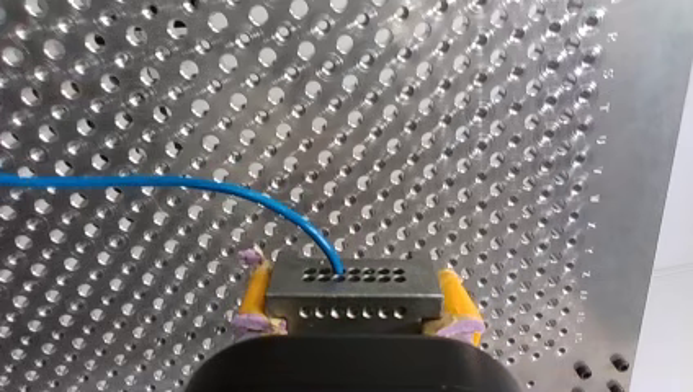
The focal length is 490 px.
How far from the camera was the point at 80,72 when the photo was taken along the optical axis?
24.6cm

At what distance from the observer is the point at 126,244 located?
0.293 metres

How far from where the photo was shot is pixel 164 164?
27.2 centimetres

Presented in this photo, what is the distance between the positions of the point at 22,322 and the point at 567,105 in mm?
356

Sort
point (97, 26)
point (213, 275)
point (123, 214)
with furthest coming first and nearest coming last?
point (213, 275) > point (123, 214) > point (97, 26)

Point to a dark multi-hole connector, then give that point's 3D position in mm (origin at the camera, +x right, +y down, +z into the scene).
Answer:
(355, 293), at (2, 23, 136)

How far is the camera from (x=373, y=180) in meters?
0.290

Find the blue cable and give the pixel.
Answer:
(165,183)

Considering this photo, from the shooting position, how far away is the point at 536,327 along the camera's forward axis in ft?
1.176

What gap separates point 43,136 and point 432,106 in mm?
208

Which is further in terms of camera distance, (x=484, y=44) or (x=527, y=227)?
(x=527, y=227)

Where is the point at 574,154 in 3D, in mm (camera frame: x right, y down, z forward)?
(135, -33, 295)

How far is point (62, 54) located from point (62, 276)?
136 millimetres

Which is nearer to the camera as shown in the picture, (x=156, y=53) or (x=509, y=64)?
(x=156, y=53)

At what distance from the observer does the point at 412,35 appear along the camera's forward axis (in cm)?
25.3

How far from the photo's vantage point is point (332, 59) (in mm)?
255

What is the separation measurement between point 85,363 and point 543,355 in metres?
0.326

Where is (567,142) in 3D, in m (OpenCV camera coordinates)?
(0.130, -0.040, 0.292)

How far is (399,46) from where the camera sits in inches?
10.05
